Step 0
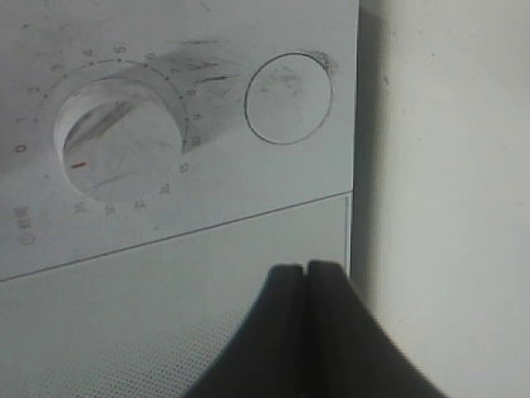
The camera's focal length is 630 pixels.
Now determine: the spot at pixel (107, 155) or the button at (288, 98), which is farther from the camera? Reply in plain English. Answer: It's the button at (288, 98).
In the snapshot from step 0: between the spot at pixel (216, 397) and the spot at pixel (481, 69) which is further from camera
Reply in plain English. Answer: The more distant is the spot at pixel (481, 69).
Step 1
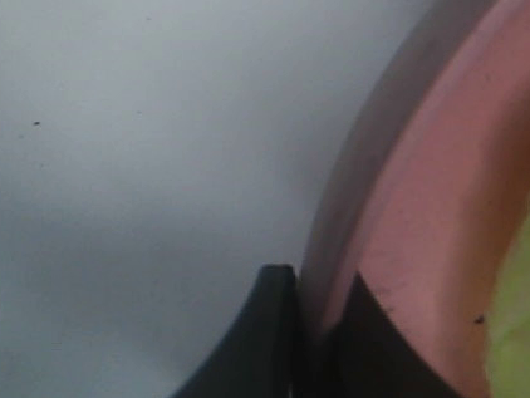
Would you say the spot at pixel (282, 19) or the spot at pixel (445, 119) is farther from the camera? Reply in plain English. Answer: It would be the spot at pixel (282, 19).
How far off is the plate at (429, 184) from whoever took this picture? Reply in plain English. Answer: About 4.4 inches.
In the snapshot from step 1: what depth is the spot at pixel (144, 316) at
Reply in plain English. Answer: About 9.6 inches from the camera.
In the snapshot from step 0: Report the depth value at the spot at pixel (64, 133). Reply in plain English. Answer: About 7.6 inches from the camera.
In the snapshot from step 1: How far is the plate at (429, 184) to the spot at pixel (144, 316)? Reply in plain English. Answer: Close to 6.2 inches.
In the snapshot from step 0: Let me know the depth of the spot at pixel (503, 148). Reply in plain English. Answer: It's about 7.7 inches away.
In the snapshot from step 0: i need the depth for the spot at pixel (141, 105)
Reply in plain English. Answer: Roughly 7.7 inches.
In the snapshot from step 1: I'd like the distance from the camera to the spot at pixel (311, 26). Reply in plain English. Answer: Close to 8.7 inches.
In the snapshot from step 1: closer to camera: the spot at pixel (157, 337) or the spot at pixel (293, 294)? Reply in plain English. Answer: Should be the spot at pixel (293, 294).
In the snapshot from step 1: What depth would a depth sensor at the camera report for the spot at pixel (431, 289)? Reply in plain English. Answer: Maybe 4.8 inches.
